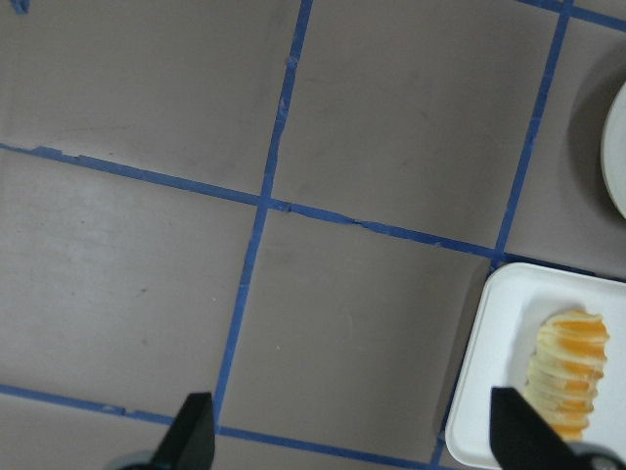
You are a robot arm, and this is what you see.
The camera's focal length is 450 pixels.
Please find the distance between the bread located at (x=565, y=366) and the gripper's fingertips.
The bread located at (x=565, y=366) is 14.2 in away.
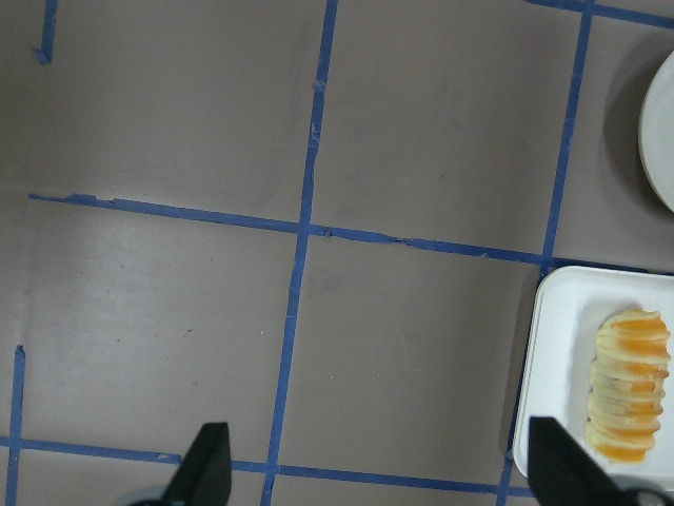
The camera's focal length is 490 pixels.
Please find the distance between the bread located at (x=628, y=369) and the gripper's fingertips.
The bread located at (x=628, y=369) is 15.5 in away.
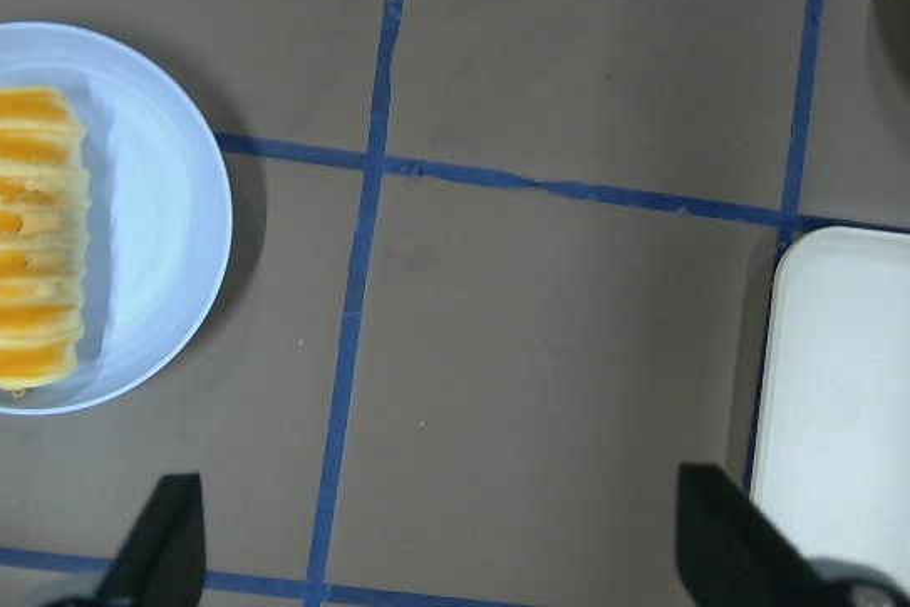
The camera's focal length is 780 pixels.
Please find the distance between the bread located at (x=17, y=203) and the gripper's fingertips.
The bread located at (x=17, y=203) is 11.4 in away.
